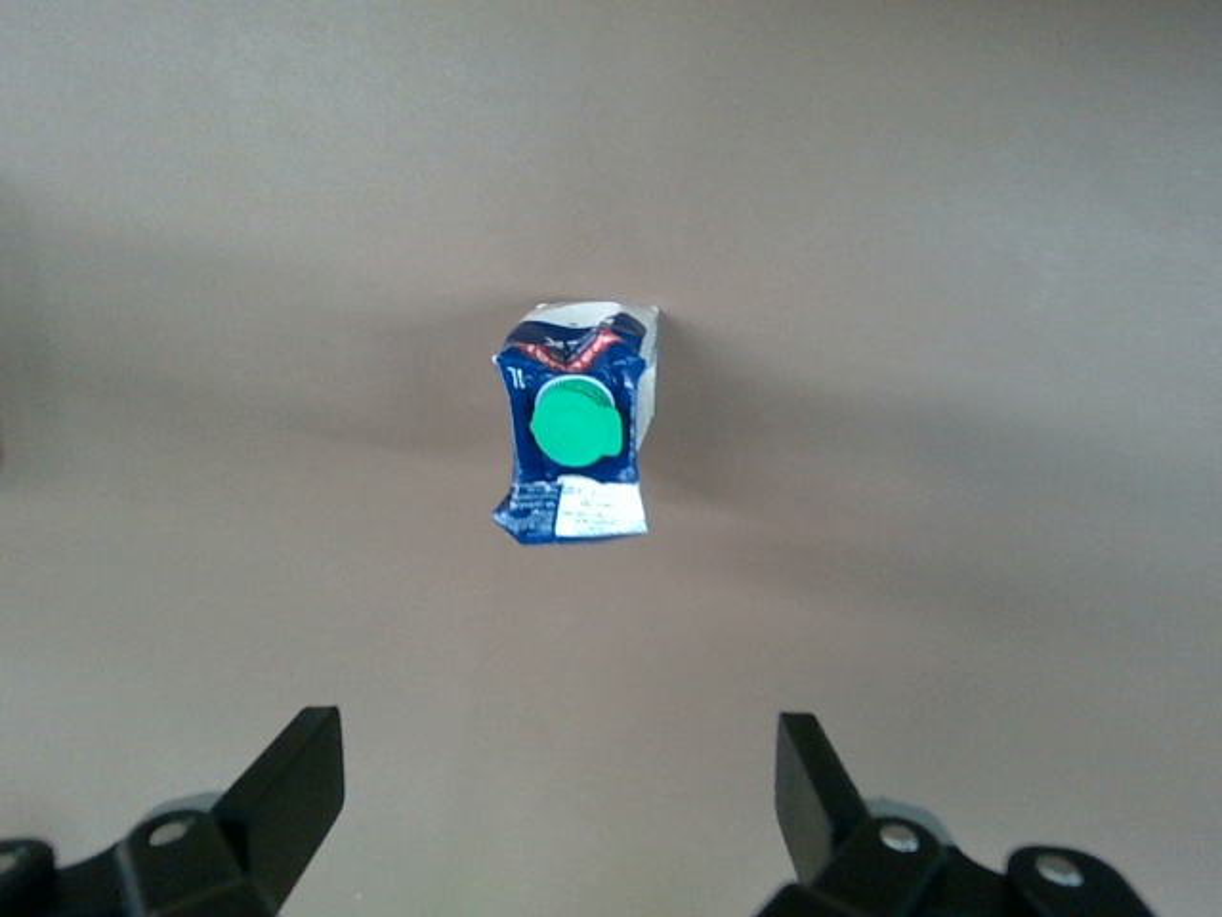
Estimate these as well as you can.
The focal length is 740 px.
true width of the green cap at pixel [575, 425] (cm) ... 3.3
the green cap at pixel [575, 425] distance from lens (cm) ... 27.7
